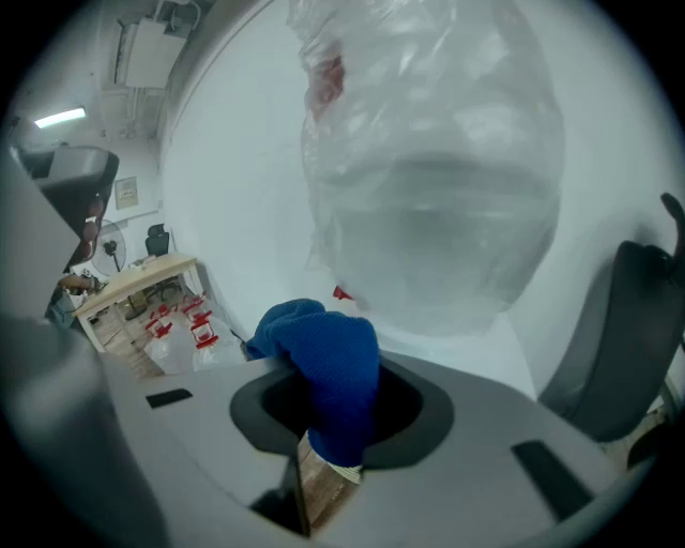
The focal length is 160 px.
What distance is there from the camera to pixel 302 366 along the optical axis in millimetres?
73

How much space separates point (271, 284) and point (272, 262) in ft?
0.317

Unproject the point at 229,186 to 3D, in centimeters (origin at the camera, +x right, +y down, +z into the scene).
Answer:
(-47.5, -35.1, 55.4)

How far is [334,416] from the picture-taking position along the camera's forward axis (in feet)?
0.216

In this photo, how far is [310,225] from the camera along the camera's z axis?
15.79 inches

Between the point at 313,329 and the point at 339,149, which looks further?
the point at 339,149

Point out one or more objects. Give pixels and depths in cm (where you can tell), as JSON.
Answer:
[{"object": "bottle", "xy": [428, 172]}, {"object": "cloth", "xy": [330, 368], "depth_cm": 7.1}]

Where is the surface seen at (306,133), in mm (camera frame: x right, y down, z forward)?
(-89, -338, 323)

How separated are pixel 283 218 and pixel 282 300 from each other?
0.990 feet

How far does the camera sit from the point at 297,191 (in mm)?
391

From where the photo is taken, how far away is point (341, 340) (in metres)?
0.077

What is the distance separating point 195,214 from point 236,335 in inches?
39.81

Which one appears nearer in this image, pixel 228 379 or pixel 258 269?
pixel 228 379

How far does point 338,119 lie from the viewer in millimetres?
272

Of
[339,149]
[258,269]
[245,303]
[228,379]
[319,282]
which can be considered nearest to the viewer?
[228,379]

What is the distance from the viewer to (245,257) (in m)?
0.633

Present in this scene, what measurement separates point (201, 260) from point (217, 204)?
2.291 ft

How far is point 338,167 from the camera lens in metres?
0.304
